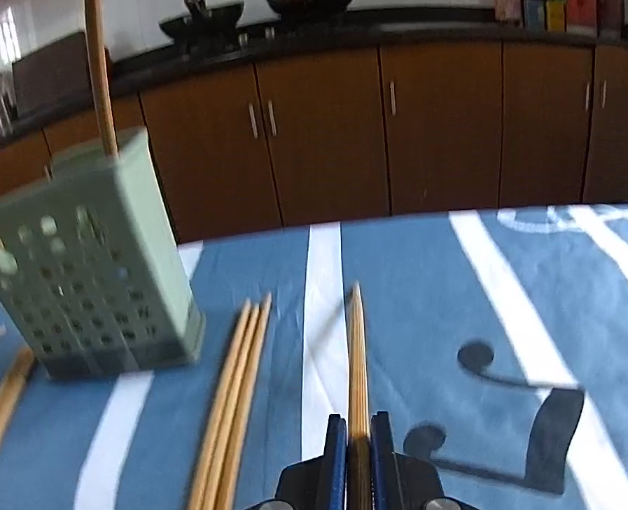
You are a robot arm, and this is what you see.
### ok so the spot at (540, 490) and the spot at (19, 113), which one is further away from the camera in this shot
A. the spot at (19, 113)
B. the spot at (540, 490)
A

### How far does the spot at (299, 169) lie from the point of view of this shot?
A. 1428 millimetres
B. 2964 millimetres
A

### Of the spot at (26, 222) and the spot at (64, 413), which is a longer way from the camera?
A. the spot at (64, 413)
B. the spot at (26, 222)
A

### Does the spot at (108, 302) lie farther from the camera than the spot at (211, 480)?
A. Yes
B. No
A

